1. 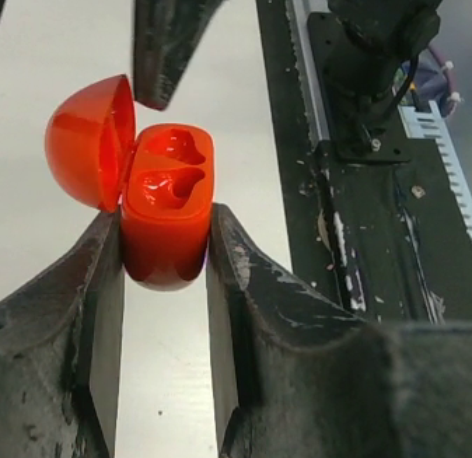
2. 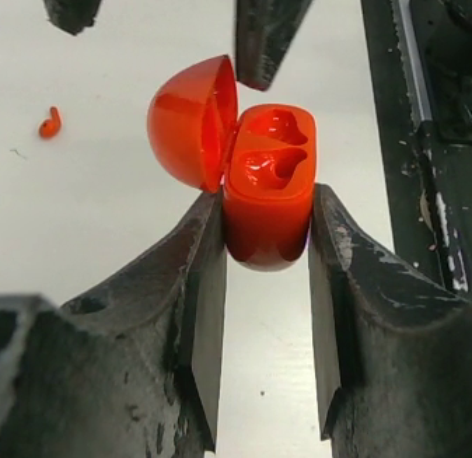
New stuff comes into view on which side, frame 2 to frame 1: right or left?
Right
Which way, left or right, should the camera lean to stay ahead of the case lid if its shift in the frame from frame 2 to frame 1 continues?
Left
